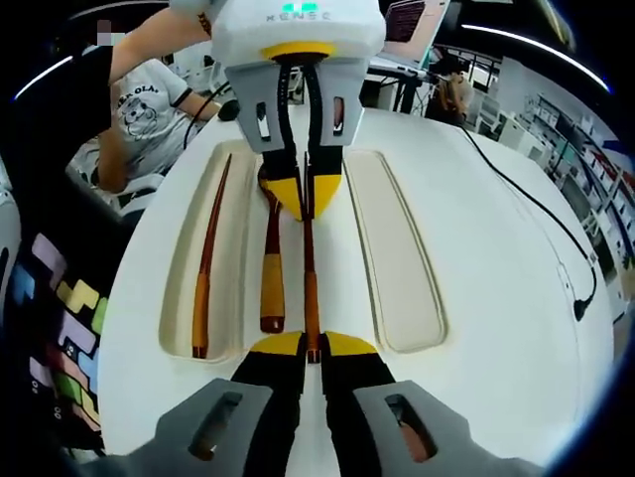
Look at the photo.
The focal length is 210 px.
- distance from camera to point (189,209): 18.5 cm
- distance from camera to point (414,131): 33.7 cm
- distance from camera to point (430,368): 10.5 cm
